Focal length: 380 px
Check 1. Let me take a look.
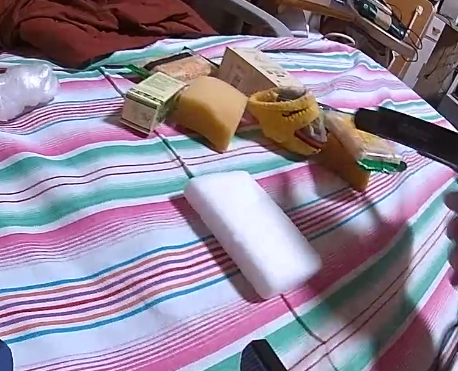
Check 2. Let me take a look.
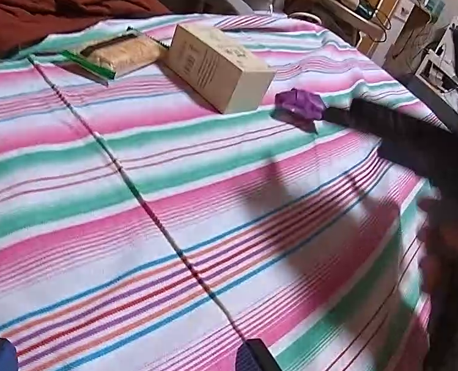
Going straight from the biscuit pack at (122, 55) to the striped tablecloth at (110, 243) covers 20.5 centimeters.
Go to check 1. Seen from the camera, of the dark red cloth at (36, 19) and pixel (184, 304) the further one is the dark red cloth at (36, 19).
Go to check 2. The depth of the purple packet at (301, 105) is 38.1 centimeters.
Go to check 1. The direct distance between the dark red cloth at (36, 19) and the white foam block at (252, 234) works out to 31.9 centimeters.
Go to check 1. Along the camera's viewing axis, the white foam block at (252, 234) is 24.2 centimeters out.
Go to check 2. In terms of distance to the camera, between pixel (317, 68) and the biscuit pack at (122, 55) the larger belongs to pixel (317, 68).
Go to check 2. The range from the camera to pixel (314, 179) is 32.5 centimeters.
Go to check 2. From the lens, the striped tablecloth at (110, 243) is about 19.2 centimeters away.
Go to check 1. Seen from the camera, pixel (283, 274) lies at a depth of 23.1 centimeters.
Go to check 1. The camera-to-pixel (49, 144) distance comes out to 27.0 centimeters.
